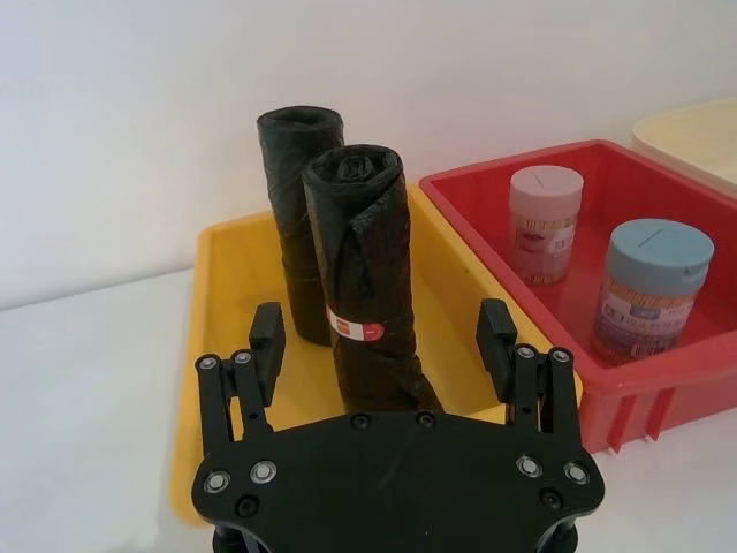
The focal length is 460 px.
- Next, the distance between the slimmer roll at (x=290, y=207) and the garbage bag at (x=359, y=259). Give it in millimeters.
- about 105 millimeters
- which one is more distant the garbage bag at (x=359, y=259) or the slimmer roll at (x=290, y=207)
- the slimmer roll
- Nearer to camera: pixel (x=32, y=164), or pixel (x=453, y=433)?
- pixel (x=453, y=433)
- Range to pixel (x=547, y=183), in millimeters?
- about 328 millimeters
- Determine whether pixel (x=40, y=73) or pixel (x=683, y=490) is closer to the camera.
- pixel (x=683, y=490)
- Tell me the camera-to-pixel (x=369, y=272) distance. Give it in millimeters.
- about 182 millimeters
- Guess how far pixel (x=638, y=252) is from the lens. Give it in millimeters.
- about 248 millimeters
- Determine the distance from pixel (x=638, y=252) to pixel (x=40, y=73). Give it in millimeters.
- about 422 millimeters
